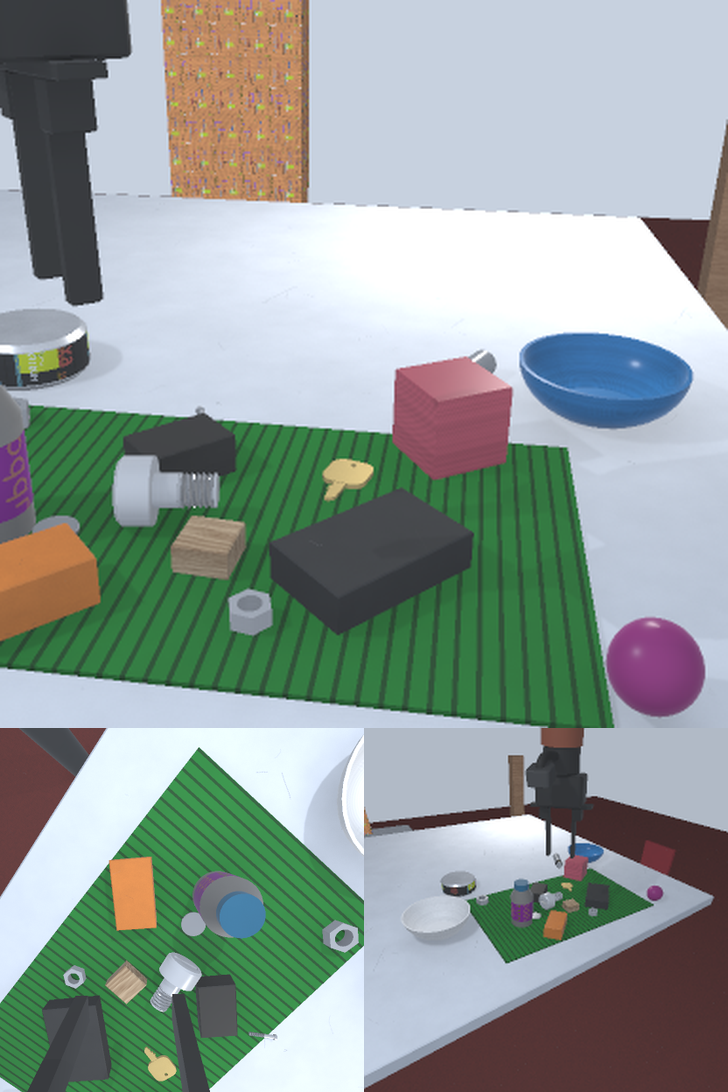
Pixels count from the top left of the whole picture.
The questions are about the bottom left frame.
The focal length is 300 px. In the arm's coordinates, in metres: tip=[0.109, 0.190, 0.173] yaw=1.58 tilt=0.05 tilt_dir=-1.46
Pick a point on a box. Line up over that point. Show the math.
Box: at (133, 893)
Where the gripper would land: (146, 930)
Gap right in the image: about -0.009 m
Gap up in the image: about 0.041 m
Image right, in the arm's axes = (cos(yaw), sin(yaw)) = (cos(1.58), sin(1.58)) = (-0.009, 1.000)
Image up, in the arm's axes = (-sin(yaw), cos(yaw)) = (-1.000, -0.009)
Move = gap right * image right + gap up * image up = -0.009 * (-0.009, 1.000) + 0.041 * (-1.000, -0.009) = (-0.041, -0.009) m
New position = tip + move = (0.109, 0.190) + (-0.041, -0.009) = (0.068, 0.181) m
Distance to move = sqrt((-0.041)^2 + (-0.009)^2) = 0.042 m
Lined up before the move (within 0.02 m)? 0.042 >= 0.02, so no
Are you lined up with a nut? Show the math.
Nut: at (72, 980)
Where the gripper would land: (146, 930)
Gap right in the image: about -0.078 m
Gap up in the image: about -0.053 m
Image right, in the arm's axes = (cos(yaw), sin(yaw)) = (cos(1.58), sin(1.58)) = (-0.009, 1.000)
Image up, in the arm's axes = (-sin(yaw), cos(yaw)) = (-1.000, -0.009)
Move = gap right * image right + gap up * image up = -0.078 * (-0.009, 1.000) + (-0.053) * (-1.000, -0.009) = (0.054, -0.078) m
New position = tip + move = (0.109, 0.190) + (0.054, -0.078) = (0.163, 0.112) m
Distance to move = sqrt(0.054^2 + (-0.078)^2) = 0.095 m
Lined up (within 0.02 m)? 0.095 >= 0.02, so no
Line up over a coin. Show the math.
Coin: at (192, 924)
Where the gripper would land: (146, 930)
Gap right in the image: about 0.047 m
Gap up in the image: about 0.006 m
Image right, in the arm's axes = (cos(yaw), sin(yaw)) = (cos(1.58), sin(1.58)) = (-0.009, 1.000)
Image up, in the arm's axes = (-sin(yaw), cos(yaw)) = (-1.000, -0.009)
Move = gap right * image right + gap up * image up = 0.047 * (-0.009, 1.000) + 0.006 * (-1.000, -0.009) = (-0.006, 0.047) m
New position = tip + move = (0.109, 0.190) + (-0.006, 0.047) = (0.103, 0.237) m
Distance to move = sqrt((-0.006)^2 + 0.047^2) = 0.047 m
Lined up before the move (within 0.02 m)? 0.047 >= 0.02, so no
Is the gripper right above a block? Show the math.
Block: at (126, 982)
Where the gripper would land: (146, 930)
Gap right in the image: about -0.019 m
Gap up in the image: about -0.050 m
Image right, in the arm's axes = (cos(yaw), sin(yaw)) = (cos(1.58), sin(1.58)) = (-0.009, 1.000)
Image up, in the arm's axes = (-sin(yaw), cos(yaw)) = (-1.000, -0.009)
Move = gap right * image right + gap up * image up = -0.019 * (-0.009, 1.000) + (-0.050) * (-1.000, -0.009) = (0.050, -0.019) m
New position = tip + move = (0.109, 0.190) + (0.050, -0.019) = (0.159, 0.171) m
Distance to move = sqrt(0.050^2 + (-0.019)^2) = 0.053 m
Lined up (within 0.02 m)? 0.053 >= 0.02, so no
